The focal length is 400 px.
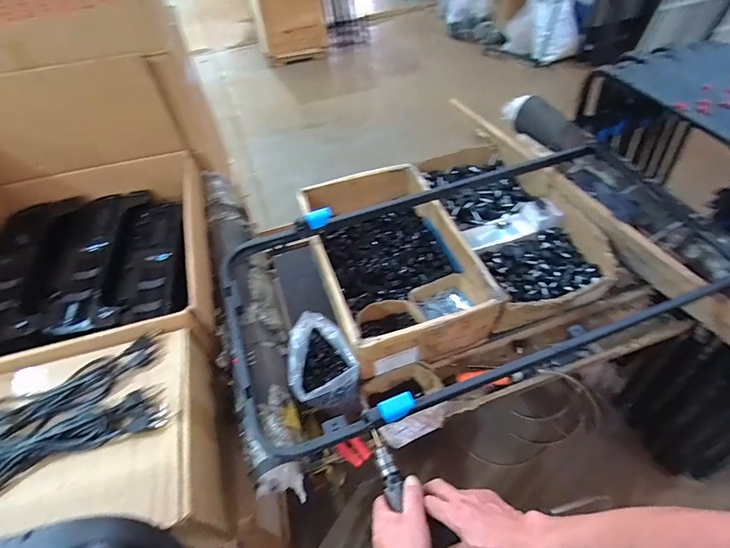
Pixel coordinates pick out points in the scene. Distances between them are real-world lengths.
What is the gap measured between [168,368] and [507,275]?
81.2 centimetres

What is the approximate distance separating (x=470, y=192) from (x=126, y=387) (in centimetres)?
97.1

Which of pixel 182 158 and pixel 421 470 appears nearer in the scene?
pixel 182 158

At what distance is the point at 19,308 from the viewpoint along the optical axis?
0.831m

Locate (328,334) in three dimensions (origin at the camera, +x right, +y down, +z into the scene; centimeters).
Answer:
(-7.8, 12.8, 84.5)

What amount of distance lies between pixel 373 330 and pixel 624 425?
1196 mm

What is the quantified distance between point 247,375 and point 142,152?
0.730 meters

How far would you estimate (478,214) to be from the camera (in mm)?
1175

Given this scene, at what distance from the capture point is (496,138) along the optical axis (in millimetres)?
1233

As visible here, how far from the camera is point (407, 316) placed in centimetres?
98.7

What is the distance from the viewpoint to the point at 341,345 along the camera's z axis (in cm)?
83.0

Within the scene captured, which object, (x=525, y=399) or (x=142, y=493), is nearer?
(x=142, y=493)

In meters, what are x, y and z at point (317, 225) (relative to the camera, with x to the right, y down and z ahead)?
(-0.112, -0.113, 0.927)

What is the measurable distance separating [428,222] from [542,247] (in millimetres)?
315

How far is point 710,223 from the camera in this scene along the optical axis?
870 mm

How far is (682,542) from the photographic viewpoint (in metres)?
0.398

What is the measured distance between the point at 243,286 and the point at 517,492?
1215mm

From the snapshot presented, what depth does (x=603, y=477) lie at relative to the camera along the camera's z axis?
136.3 centimetres

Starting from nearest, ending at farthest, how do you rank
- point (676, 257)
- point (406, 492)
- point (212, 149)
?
1. point (406, 492)
2. point (676, 257)
3. point (212, 149)

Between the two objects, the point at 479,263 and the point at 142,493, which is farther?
the point at 479,263

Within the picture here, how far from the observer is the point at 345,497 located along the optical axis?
1402mm

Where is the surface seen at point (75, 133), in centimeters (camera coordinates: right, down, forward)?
(-73.2, -35.5, 100.8)

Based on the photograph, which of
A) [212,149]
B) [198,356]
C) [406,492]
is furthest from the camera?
[212,149]
